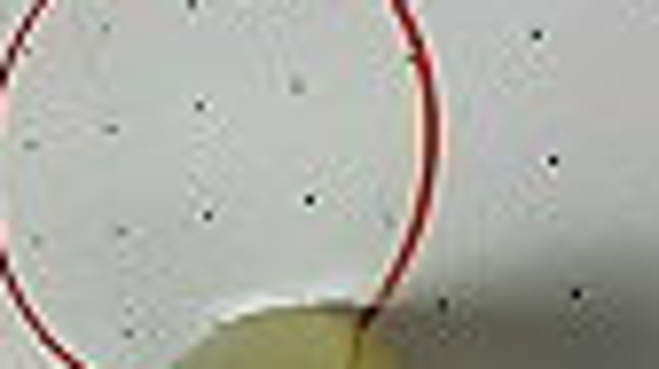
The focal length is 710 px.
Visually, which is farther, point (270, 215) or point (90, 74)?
point (90, 74)

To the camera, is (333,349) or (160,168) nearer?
(333,349)

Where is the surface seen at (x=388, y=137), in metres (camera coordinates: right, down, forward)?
(0.012, -0.010, 0.146)

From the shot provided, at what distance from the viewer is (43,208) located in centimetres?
17.9

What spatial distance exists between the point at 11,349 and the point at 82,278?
29 mm

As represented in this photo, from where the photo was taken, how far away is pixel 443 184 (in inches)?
5.54

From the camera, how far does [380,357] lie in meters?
0.141

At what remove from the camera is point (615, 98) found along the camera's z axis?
130 millimetres

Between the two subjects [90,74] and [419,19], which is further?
[90,74]

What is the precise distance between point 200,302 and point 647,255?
3.66 inches

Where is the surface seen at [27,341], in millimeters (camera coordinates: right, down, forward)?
(-76, 39, 177)

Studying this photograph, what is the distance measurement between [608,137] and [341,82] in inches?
2.15

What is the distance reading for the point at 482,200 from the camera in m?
0.137

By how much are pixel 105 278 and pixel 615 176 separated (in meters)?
0.115

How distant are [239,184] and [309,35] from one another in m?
0.036

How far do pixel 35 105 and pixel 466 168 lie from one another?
0.369ft

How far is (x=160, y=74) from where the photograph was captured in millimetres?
169

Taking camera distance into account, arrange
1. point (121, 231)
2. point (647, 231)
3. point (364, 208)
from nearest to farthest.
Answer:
point (647, 231)
point (364, 208)
point (121, 231)

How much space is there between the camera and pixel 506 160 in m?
0.137

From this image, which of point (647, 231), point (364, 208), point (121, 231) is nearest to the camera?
point (647, 231)

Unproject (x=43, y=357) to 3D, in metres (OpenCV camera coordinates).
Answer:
(-0.071, 0.043, 0.175)

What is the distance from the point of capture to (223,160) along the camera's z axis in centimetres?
16.0

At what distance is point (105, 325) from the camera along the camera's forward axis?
16.8 centimetres
